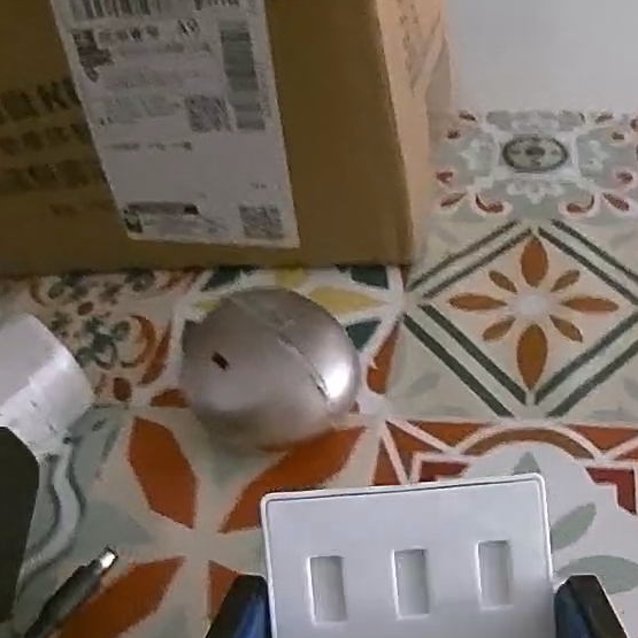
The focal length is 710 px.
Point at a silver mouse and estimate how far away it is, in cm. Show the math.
Location: (266, 370)
Edge pixels: (202, 422), (335, 318)
Size in pixels = sqrt((335 - 202)^2 + (422 - 318)^2) = 169 px
Actual size ≈ 5.0 cm
Depth = focal length * actual size / size in pixels = 710 * 5.0 / 169 = 21.0 cm
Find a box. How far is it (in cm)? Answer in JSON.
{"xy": [195, 59], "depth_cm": 19.5}
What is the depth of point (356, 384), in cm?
20.8
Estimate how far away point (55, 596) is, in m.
0.186
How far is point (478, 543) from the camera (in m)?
0.115
